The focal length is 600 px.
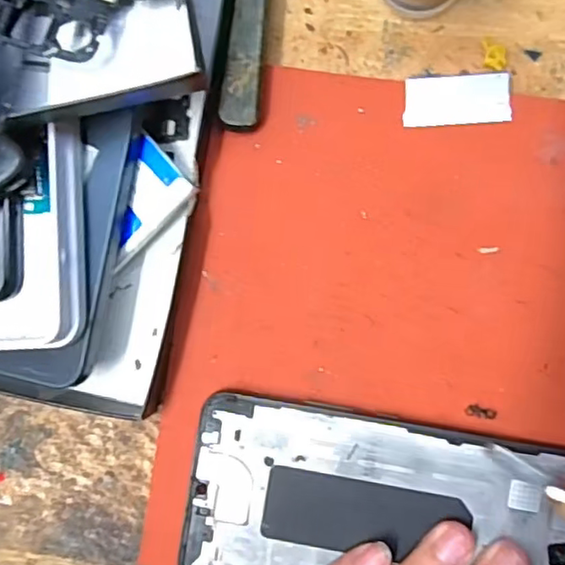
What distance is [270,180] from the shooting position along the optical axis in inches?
9.23

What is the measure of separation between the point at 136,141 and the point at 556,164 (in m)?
0.158

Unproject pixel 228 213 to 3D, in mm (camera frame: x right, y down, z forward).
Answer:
(-21, -28, 237)

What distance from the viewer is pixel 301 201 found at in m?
0.233

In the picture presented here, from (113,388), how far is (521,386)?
0.158 metres

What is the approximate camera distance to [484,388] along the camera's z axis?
0.737ft

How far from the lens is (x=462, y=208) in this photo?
224 millimetres

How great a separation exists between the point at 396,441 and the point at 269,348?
6.0cm

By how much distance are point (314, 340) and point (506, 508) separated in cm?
9.4

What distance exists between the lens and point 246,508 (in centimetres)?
23.2

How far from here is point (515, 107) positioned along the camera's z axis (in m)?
0.219

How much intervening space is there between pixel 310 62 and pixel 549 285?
0.416ft

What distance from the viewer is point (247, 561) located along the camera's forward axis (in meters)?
0.231

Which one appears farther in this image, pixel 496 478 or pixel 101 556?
pixel 101 556

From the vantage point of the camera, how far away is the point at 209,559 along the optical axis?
9.17 inches

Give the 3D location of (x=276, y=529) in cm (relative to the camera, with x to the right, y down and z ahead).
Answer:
(-0.2, 9.4, 23.0)

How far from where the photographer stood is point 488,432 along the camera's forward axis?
0.732ft

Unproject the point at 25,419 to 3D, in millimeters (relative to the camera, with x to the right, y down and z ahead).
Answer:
(-105, 56, 255)

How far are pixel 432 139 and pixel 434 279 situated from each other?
5.3 cm

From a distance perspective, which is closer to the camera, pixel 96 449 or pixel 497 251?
pixel 497 251

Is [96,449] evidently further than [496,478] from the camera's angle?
Yes
